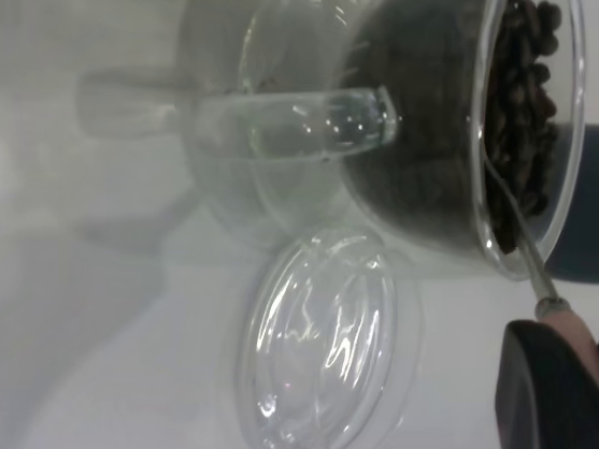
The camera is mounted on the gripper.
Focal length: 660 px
What's the distance to the point at column 514, row 233 from the camera position?

Looking through the camera, the point at column 514, row 233 is about 7.3 in away.

Can you tell how far the point at column 386, row 307 is from the camera?

The distance between the lens and the point at column 386, row 307 is 11.5 in.

What's the z-distance of the lid at column 329, row 359 from the camera?

Looking through the camera, the lid at column 329, row 359 is about 10.1 in away.

Camera distance of the point at column 469, row 289?

The distance from the camera to the point at column 469, row 289 is 14.5 in.

is the point at column 457, row 290 more distant from the lens than the point at column 244, row 55
True or false?

true

The point at column 508, row 26 — depth?

The depth of the point at column 508, row 26 is 6.8 in.

What's the camera's distance to the point at column 140, row 8?

Judging by eye, the point at column 140, row 8 is 6.6 in from the camera.

How far is the lid at column 329, row 359 from the point at column 508, row 26?

The actual distance between the lid at column 329, row 359 and the point at column 508, row 26 is close to 5.6 in.

